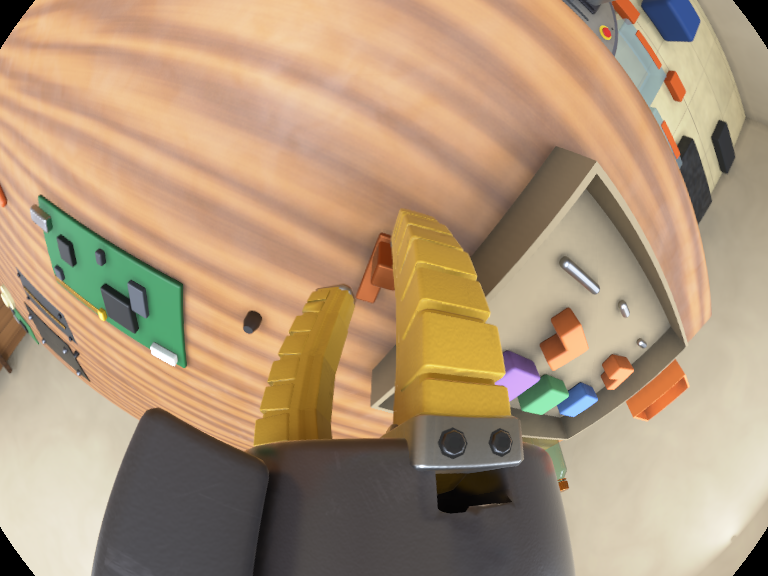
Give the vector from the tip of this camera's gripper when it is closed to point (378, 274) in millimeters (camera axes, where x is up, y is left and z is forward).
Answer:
(8, 7, 12)

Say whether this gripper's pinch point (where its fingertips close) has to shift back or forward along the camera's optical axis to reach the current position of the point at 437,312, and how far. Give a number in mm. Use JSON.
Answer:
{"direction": "back", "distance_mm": 87}

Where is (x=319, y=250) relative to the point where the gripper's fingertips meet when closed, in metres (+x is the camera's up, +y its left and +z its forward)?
(0.027, 0.051, 0.052)

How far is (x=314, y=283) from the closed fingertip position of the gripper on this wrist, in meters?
0.091

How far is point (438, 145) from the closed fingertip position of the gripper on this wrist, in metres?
0.091

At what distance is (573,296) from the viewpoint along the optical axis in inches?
8.47

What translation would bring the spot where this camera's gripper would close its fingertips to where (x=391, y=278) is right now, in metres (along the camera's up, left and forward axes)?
(0.006, 0.000, 0.014)

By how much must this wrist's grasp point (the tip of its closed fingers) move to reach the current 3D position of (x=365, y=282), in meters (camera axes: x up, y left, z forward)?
(0.004, 0.018, 0.062)

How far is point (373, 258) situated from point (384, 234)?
0.065ft

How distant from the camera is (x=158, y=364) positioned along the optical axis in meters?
0.306

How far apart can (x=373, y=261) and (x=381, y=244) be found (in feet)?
0.039

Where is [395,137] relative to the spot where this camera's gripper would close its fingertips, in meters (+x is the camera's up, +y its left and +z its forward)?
(0.090, -0.003, 0.004)

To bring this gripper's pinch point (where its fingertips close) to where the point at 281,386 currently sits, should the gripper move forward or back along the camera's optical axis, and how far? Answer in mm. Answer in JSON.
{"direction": "back", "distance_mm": 46}

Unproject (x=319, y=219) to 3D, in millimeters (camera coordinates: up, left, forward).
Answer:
(47, 44, 179)

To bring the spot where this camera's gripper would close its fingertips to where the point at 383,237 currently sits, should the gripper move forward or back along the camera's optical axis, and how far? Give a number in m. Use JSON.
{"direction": "forward", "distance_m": 0.040}

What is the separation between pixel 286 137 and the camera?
0.144m

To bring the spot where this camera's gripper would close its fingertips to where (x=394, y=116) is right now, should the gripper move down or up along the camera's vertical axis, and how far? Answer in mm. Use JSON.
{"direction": "up", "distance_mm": 100}

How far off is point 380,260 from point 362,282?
0.178 feet

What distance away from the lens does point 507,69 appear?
0.114m

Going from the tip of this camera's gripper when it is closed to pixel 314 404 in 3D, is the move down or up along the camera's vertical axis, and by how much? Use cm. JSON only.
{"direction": "down", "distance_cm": 4.0}
